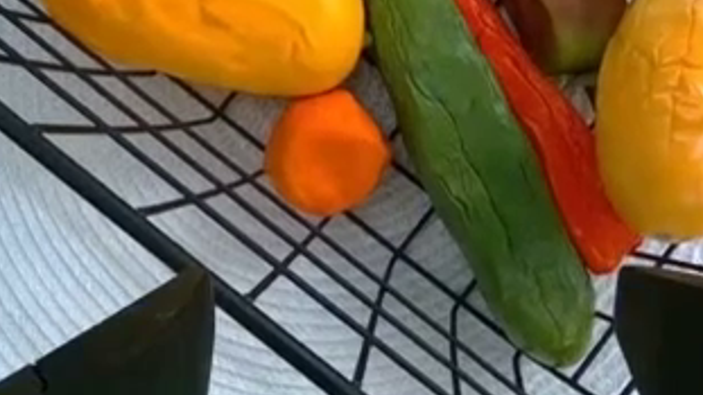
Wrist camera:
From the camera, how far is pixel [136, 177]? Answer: 10.9 inches.
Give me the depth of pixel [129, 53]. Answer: 9.2 inches.
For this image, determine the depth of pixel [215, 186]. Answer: 10.5 inches.
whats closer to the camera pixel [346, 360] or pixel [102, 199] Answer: Pixel [102, 199].
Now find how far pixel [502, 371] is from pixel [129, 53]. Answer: 6.9 inches.
